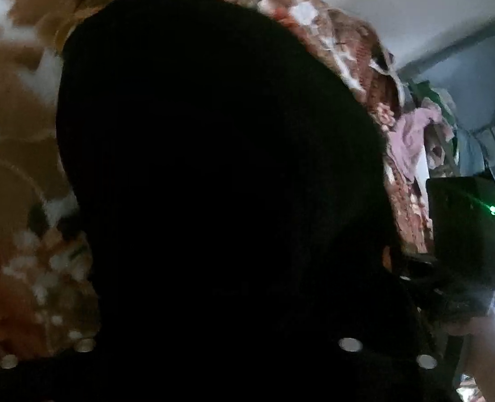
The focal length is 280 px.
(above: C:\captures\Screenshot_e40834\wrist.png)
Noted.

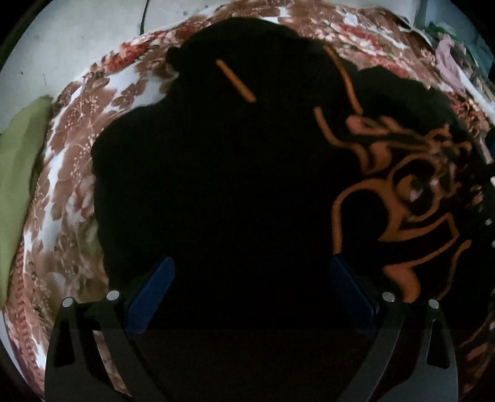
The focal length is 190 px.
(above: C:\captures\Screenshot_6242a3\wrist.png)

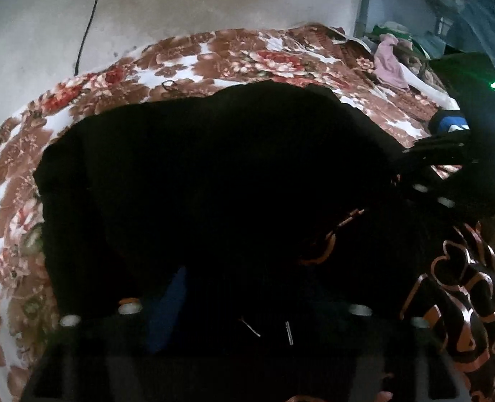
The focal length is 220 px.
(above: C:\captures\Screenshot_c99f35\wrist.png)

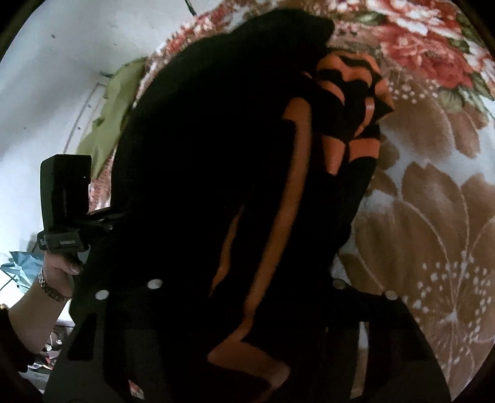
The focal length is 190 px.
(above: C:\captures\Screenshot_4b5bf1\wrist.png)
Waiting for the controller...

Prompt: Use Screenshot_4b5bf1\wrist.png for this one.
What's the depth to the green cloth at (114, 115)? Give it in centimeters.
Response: 54.4 cm

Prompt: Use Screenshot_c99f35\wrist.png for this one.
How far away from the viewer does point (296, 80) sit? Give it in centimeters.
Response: 53.0 cm

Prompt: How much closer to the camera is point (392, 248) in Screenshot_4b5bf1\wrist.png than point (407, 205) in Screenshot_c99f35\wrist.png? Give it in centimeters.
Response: 11.2 cm

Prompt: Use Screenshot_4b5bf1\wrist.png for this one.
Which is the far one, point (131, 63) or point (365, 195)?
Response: point (131, 63)

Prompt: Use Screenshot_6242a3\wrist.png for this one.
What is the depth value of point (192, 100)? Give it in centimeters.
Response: 16.8 cm

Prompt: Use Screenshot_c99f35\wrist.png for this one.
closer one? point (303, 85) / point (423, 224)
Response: point (423, 224)

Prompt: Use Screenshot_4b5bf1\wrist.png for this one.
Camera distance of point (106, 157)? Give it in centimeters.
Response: 60.8 cm

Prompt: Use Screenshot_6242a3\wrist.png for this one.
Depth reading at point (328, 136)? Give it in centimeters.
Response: 14.5 cm

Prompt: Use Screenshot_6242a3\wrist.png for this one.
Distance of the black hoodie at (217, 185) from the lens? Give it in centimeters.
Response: 13.4 cm

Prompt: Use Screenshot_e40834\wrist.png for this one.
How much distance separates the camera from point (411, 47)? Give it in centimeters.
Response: 83.9 cm

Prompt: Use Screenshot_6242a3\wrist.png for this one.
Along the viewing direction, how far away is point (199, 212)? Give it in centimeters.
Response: 12.8 cm

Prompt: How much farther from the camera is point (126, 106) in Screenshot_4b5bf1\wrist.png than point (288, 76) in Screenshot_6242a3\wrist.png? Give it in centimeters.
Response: 38.1 cm

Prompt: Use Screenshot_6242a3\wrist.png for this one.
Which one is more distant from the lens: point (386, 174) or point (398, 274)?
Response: point (386, 174)

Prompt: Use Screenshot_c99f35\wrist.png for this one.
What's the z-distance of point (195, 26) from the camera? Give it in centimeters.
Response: 56.2 cm

